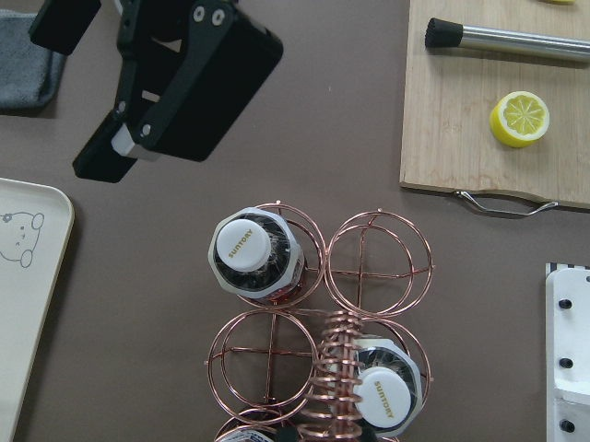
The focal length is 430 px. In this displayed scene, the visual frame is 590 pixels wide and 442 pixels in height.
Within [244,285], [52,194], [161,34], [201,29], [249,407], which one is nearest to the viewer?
[201,29]

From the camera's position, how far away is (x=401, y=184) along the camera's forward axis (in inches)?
18.84

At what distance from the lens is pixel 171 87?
154mm

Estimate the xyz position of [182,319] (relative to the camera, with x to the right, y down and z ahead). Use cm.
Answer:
(-11.7, 10.0, 44.7)

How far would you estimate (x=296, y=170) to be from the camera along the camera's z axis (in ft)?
1.59

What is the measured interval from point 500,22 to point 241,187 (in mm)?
373

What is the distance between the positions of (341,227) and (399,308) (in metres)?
0.11

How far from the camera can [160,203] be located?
1.548ft

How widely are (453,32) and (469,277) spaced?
27.4 centimetres

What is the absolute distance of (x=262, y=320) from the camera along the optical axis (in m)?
0.45

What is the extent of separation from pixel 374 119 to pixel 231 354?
0.31m

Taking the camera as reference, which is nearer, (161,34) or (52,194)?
(161,34)

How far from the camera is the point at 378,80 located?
0.51 meters

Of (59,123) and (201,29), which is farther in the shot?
(59,123)

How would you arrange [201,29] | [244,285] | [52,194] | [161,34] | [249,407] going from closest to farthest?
[201,29], [161,34], [244,285], [249,407], [52,194]

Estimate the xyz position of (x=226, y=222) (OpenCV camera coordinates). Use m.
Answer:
(-0.043, -0.001, 0.266)

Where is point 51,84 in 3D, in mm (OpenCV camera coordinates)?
(-280, -160, 490)

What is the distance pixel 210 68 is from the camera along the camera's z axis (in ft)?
0.47

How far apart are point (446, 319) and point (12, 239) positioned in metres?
0.47

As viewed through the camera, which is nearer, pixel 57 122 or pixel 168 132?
pixel 168 132

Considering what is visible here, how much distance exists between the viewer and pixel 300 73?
0.51 meters

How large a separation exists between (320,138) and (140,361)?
30.8 centimetres

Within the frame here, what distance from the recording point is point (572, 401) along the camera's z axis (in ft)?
1.36
